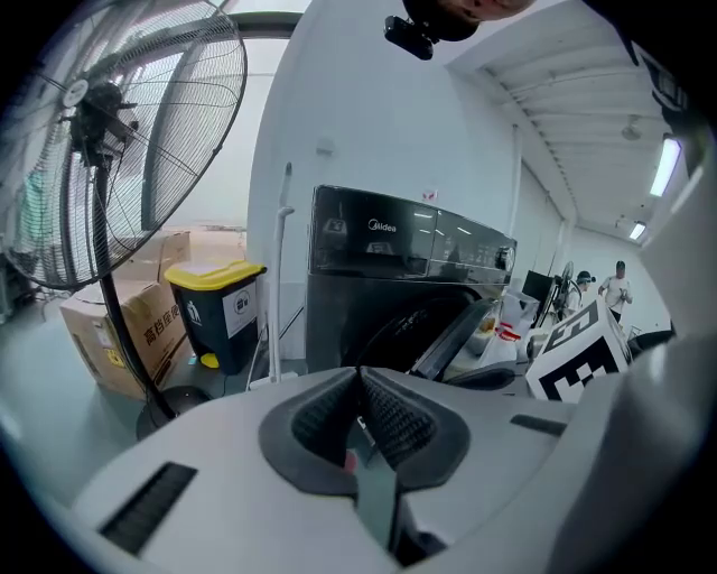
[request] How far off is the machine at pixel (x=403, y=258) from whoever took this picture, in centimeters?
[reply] I'd estimate 29.0 cm.
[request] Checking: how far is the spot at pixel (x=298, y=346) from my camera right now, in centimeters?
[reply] Somewhere near 104.0 cm.
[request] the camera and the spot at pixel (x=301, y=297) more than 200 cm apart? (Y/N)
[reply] N
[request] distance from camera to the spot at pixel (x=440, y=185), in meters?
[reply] The spot at pixel (x=440, y=185) sits about 1.134 m away.
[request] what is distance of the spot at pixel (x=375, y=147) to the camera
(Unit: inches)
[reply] It's 35.9 in away.
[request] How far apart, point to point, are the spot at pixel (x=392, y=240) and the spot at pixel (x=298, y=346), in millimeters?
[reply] Estimated: 1011 mm.
